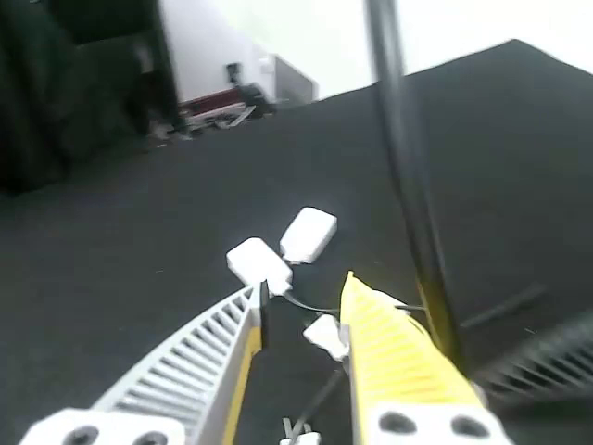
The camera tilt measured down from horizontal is 48°.
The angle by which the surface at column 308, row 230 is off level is 7°.
